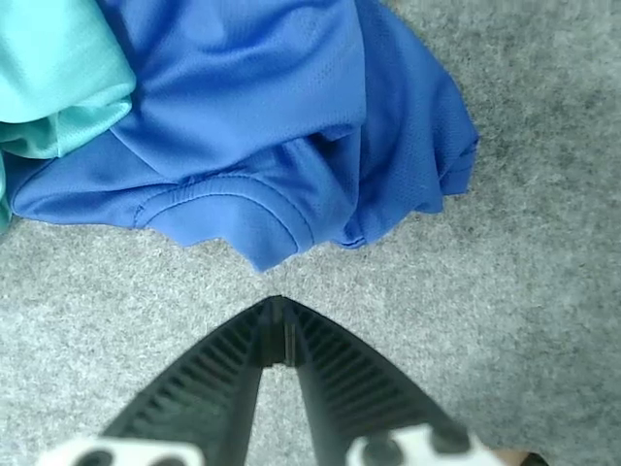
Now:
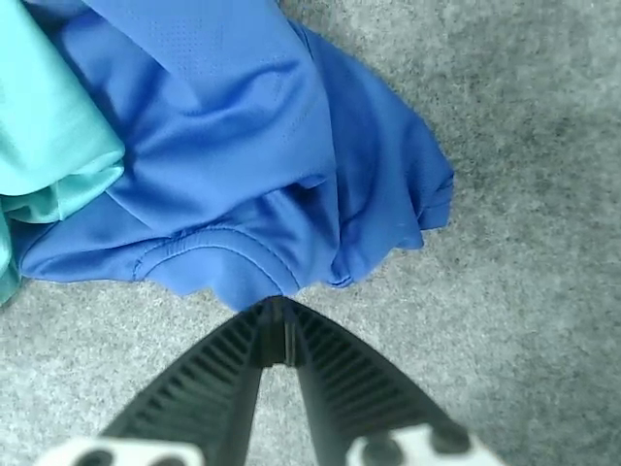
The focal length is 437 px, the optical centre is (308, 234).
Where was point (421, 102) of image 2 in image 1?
[452, 61]
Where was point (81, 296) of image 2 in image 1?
[76, 241]
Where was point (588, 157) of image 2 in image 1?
[614, 133]
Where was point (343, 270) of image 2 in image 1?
[356, 230]
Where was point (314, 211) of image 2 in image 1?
[337, 164]
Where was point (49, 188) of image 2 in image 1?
[48, 121]
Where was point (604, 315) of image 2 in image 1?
[611, 293]
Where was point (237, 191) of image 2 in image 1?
[256, 137]
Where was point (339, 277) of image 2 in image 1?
[351, 237]
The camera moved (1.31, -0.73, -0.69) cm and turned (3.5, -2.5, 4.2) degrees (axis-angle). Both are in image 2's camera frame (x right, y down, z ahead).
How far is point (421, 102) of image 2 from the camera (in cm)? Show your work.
Same point in image 1: (452, 61)
Lens distortion: small
Without the rotation = (452, 61) rotated by (-3.5, 2.5, -4.2) degrees = (458, 78)
Shift in x = 458 - 421 = 37 px
Pixels from centre = 458 - 308 = 150 px
Depth = (focal length · move right - pixels from centre · move ahead) / shift = (437 · 1.31 - 150 · (-0.69)) / 37 = (572.47 - (-103.5)) / 37 = 675.97 / 37 = 18.3 cm
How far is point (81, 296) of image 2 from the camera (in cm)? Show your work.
Same point in image 1: (76, 241)
Lens distortion: small
Without the rotation = (76, 241) rotated by (-3.5, 2.5, -4.2) degrees = (101, 283)
Shift in x = 101 - 81 = 20 px
Pixels from centre = 101 - 308 = -207 px
Depth = (focal length · move right - pixels from centre · move ahead) / shift = (437 · 1.31 - (-207) · (-0.69)) / 20 = (572.47 - 142.83) / 20 = 429.64 / 20 = 21.5 cm
